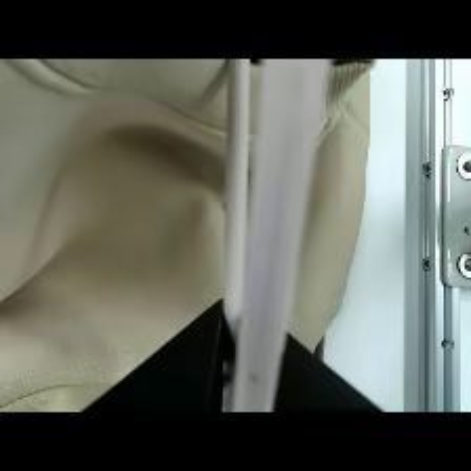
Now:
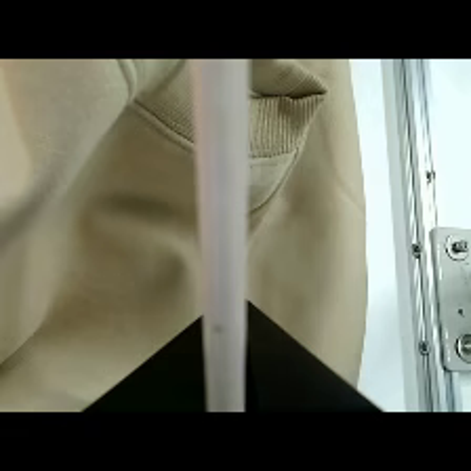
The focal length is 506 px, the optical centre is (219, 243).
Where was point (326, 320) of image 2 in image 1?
[319, 235]
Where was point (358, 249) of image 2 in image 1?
[357, 168]
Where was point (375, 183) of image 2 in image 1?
[387, 103]
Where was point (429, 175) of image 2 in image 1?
[447, 92]
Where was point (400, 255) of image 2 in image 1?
[411, 173]
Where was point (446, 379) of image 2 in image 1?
[446, 294]
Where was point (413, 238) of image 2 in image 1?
[425, 157]
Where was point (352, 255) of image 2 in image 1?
[350, 174]
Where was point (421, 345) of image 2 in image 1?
[425, 262]
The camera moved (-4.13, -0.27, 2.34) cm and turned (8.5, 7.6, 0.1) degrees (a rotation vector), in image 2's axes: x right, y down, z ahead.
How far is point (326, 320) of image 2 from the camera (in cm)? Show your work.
In image 1: (319, 235)
Lens distortion: small
With the camera's turn undone = (319, 235) rotated by (-8.5, -7.6, -0.1) degrees = (251, 310)
Disparity in x = 251 - 326 = -75 px
Pixels from centre = 251 - 219 = 32 px
Depth = (focal length × move right - pixels from centre × move ahead) / disparity = (506 × (-4.13) - 32 × 2.34) / (-75) = (-2089.78 - 74.88) / (-75) = -2164.66 / (-75) = 28.9 cm
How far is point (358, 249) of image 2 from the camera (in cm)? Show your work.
In image 1: (357, 168)
Lens distortion: small
With the camera's turn undone = (357, 168) rotated by (-8.5, -7.6, -0.1) degrees = (286, 245)
Disparity in x = 286 - 358 = -72 px
Pixels from centre = 286 - 219 = 67 px
Depth = (focal length × move right - pixels from centre × move ahead) / disparity = (506 × (-4.13) - 67 × 2.34) / (-72) = (-2089.78 - 156.78) / (-72) = -2246.56 / (-72) = 31.2 cm
